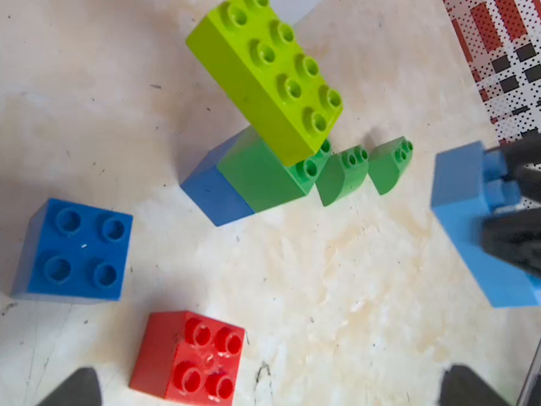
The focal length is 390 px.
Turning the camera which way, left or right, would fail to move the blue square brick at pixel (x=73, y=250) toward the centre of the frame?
right

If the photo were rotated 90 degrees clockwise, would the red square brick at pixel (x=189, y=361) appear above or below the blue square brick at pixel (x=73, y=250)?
below

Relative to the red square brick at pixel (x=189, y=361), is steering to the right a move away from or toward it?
away from

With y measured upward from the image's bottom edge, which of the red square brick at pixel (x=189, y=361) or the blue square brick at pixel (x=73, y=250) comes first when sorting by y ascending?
the red square brick

